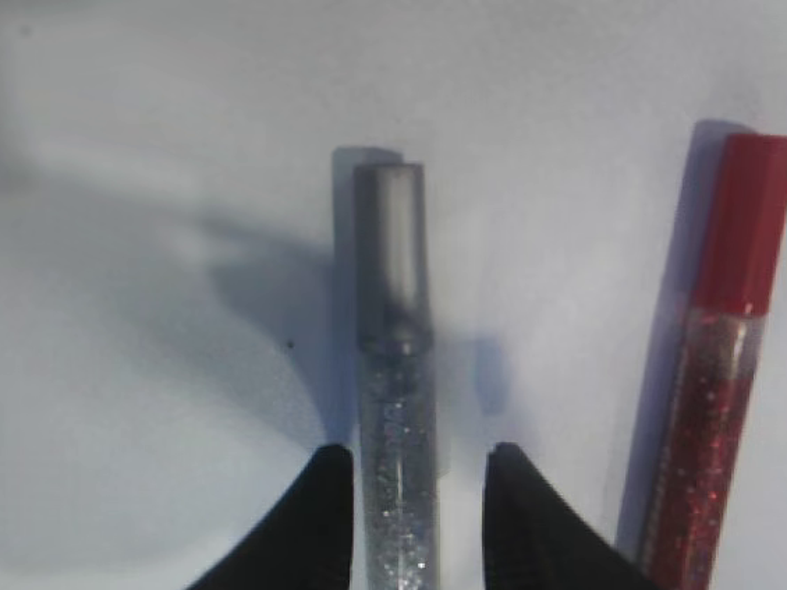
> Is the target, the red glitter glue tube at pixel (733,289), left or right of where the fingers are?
Hmm, right.
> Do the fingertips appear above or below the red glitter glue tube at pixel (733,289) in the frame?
In the frame, the fingertips are below the red glitter glue tube at pixel (733,289).
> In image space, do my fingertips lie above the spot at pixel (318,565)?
Yes.
